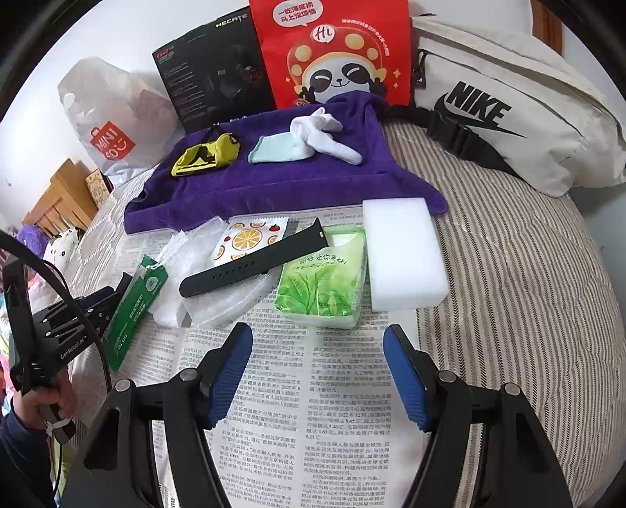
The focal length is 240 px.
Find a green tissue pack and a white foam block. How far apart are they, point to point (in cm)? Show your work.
Green tissue pack: at (322, 289), depth: about 15.3 cm
White foam block: at (403, 254), depth: about 15.4 cm
Offset across the image: about 5.8 cm
Depth offset = 15.4 - 15.3 = 0.1 cm
Straight-line distance = sqrt(offset across the image^2 + depth offset^2) = sqrt(5.8^2 + 0.1^2) = 5.8 cm
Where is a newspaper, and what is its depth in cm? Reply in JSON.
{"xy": [313, 390], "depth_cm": 13.9}
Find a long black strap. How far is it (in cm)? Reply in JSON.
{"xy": [250, 263], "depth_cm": 18.5}
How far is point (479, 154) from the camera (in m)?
0.23
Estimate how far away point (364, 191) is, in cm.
19.9
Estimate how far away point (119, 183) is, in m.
0.39
